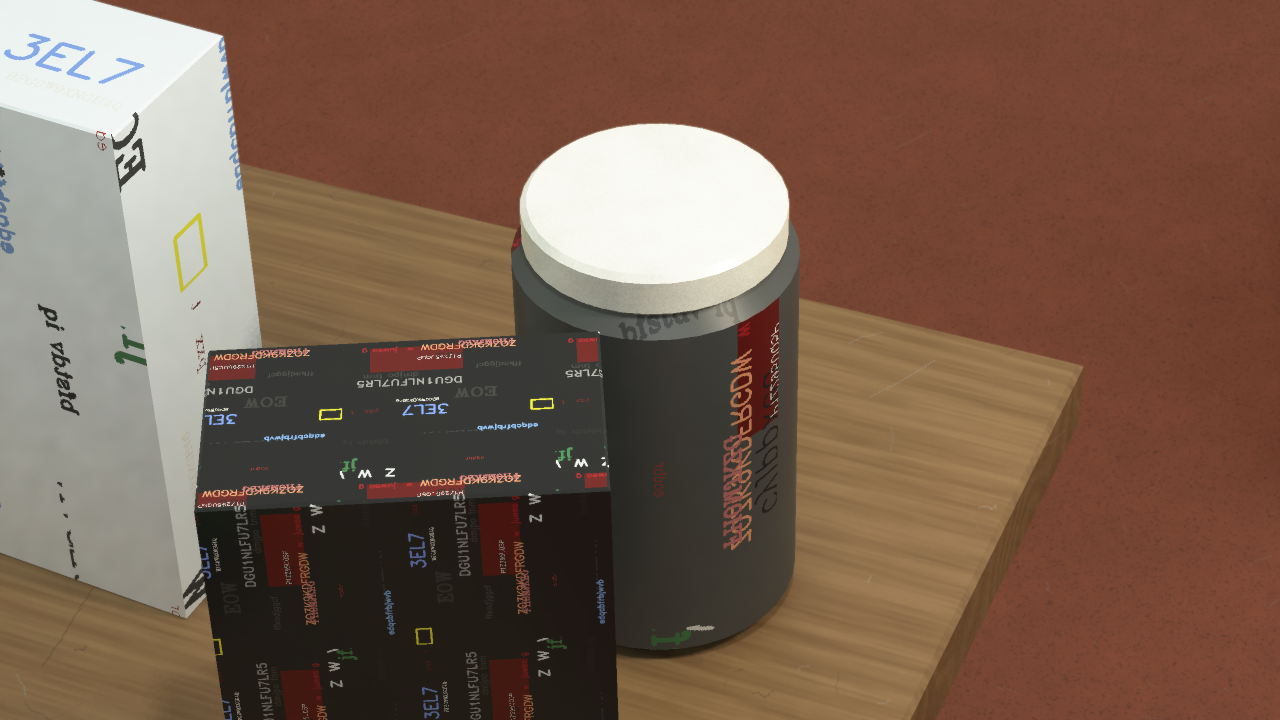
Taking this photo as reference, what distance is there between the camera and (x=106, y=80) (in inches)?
35.43

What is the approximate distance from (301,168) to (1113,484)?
2.182 ft

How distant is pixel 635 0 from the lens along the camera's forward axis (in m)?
2.445

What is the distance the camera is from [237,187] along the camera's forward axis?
951mm

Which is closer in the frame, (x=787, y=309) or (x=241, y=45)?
(x=787, y=309)

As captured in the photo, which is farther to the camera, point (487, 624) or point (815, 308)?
point (815, 308)

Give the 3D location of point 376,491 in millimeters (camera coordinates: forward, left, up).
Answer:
(777, 66, -33)

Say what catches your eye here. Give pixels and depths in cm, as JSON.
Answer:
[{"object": "jar", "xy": [678, 363], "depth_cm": 90.1}]

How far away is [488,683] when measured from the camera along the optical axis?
2.679ft

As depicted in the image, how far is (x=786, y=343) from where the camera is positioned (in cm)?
92.7

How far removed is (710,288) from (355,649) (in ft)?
0.526

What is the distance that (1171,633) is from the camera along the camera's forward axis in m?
1.876

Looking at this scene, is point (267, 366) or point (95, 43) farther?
point (95, 43)

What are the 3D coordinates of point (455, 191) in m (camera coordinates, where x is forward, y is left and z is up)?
(2.248, 0.135, 0.123)

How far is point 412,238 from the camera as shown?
1156 mm

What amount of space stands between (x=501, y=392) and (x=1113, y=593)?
3.786 feet

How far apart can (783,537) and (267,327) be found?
0.238 meters

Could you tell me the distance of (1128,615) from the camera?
1.889 metres
